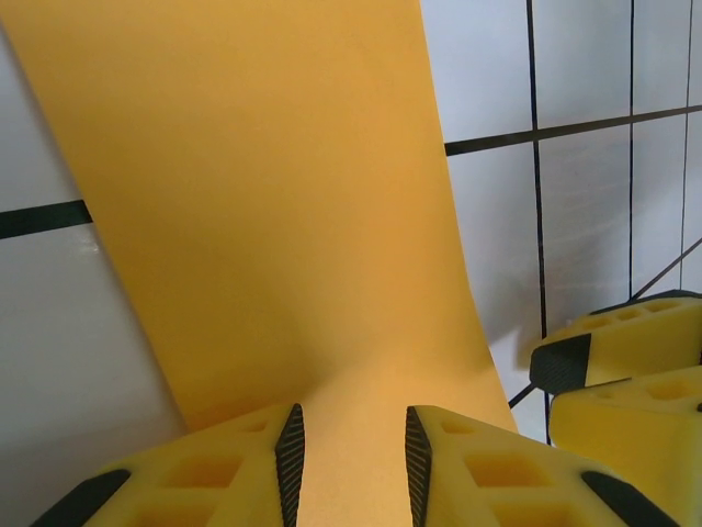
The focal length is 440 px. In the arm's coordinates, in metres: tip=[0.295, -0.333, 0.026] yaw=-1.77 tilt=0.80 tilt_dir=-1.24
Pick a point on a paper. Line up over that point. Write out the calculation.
Paper: at (274, 198)
Spot straight below the gripper: (310, 401)
Gap right in the image ≈ -0.009 m
Gap up in the image ≈ 0.049 m
Image right, in the arm's axes = (cos(yaw), sin(yaw)) = (cos(-1.77), sin(-1.77)) = (-0.198, -0.980)
Image up, in the arm's axes = (-sin(yaw), cos(yaw)) = (0.980, -0.198)
Move = gap right · image right + gap up · image up = -0.009 · (-0.198, -0.980) + 0.049 · (0.980, -0.198) = (0.050, -0.001) m
Target = tip + move = (0.295, -0.333) + (0.050, -0.001) = (0.345, -0.334) m
Distance to move = √(0.050² + (-0.001)²) = 0.050 m
Already lined up (within 0.02 m)? 0.050 ≥ 0.02, so no
